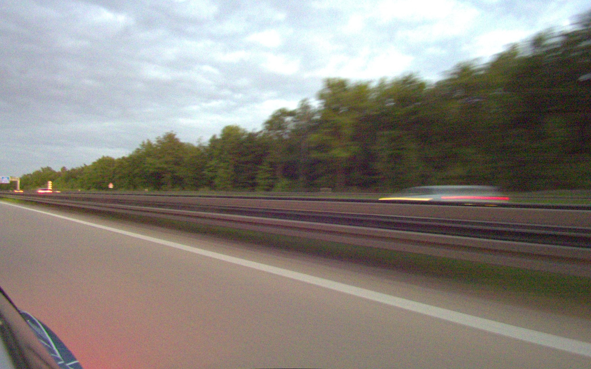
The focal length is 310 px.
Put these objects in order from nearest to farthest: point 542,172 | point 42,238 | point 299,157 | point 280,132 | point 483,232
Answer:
point 483,232 < point 42,238 < point 542,172 < point 299,157 < point 280,132

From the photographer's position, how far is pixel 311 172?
5333 centimetres

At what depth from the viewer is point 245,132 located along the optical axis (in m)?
70.0

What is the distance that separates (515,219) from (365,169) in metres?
47.8

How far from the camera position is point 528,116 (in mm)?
32973

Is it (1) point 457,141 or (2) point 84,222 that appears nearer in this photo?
(2) point 84,222

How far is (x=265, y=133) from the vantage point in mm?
61086

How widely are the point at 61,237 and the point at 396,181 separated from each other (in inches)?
1506

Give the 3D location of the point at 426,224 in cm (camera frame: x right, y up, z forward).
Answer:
(287, -84, 649)

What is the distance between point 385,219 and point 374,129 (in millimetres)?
53859

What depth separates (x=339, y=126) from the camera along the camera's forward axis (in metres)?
41.9

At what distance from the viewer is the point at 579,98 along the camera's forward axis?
93.7ft

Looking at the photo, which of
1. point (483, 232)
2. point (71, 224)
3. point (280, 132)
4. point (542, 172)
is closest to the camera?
point (483, 232)

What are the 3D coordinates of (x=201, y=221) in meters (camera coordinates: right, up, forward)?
(-2.48, -1.03, 8.51)

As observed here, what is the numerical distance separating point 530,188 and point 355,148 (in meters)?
23.7

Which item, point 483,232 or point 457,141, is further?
point 457,141

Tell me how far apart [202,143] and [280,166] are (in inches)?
947

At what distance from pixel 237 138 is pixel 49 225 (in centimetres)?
5515

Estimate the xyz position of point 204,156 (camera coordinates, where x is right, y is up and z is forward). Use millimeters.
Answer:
(-20821, 6268, 73953)

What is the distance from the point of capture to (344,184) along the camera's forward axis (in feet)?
165

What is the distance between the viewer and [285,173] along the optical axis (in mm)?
67937

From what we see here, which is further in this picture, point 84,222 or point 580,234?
point 84,222

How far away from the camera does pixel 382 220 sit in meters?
6.36
